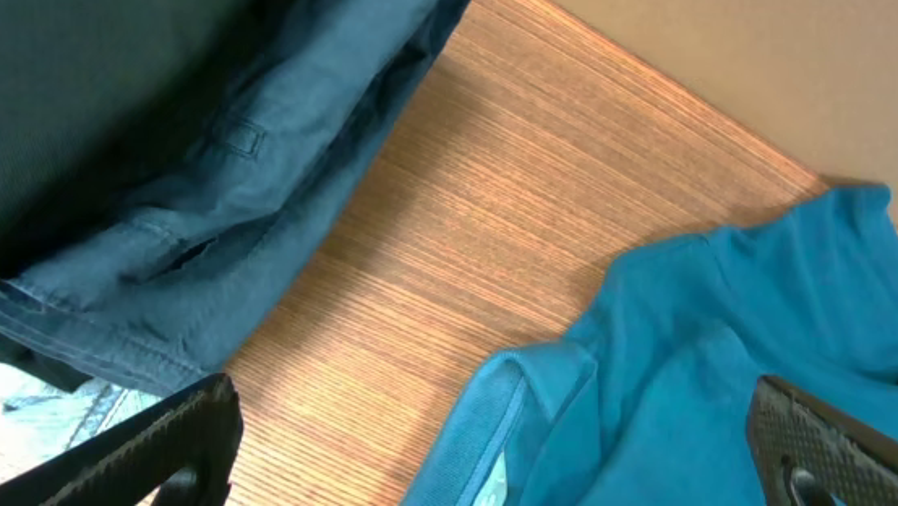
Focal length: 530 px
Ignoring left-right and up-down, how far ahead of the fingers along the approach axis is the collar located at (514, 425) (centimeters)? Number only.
14.1
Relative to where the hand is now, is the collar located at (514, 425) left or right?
right
